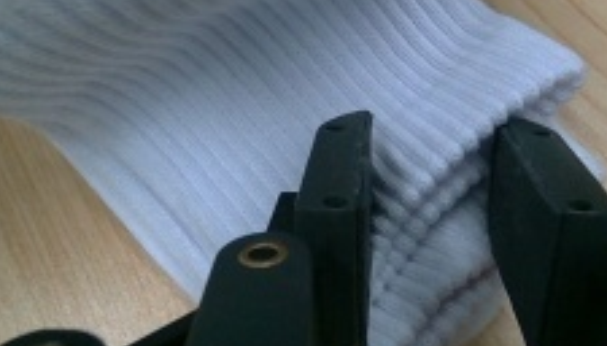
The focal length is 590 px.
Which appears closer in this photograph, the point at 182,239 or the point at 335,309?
the point at 335,309

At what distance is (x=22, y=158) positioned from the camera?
0.141 metres

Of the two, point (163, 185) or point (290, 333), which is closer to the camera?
point (290, 333)

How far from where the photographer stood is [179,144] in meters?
0.115

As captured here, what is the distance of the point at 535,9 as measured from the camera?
138 mm

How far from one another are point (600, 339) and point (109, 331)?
91mm

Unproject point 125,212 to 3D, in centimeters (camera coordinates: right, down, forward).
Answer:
(-3.2, 0.7, 11.5)

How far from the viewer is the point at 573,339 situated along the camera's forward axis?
0.230 ft

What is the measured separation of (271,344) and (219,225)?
5.2cm

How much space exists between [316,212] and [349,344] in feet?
0.057

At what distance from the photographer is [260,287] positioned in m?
0.064

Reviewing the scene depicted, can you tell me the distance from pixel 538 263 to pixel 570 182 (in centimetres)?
1.1

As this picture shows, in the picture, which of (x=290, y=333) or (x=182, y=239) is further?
(x=182, y=239)

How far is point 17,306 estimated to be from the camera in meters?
0.126

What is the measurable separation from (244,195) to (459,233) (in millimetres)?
39

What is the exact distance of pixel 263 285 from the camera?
64mm

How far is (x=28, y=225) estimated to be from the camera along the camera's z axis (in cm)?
13.4

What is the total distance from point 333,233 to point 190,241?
1.71 inches

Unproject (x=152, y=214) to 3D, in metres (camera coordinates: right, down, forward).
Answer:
(-0.027, 0.007, 0.111)

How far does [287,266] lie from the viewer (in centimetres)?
6.7

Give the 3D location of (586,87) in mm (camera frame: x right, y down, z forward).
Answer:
(65, -20, 127)
